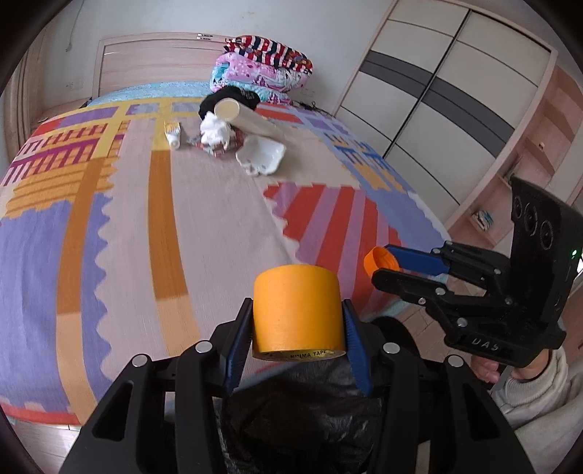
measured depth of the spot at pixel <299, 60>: 121.0 cm
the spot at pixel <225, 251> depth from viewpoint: 17.9 cm
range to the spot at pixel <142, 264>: 14.0 cm
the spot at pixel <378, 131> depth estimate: 181.4 cm
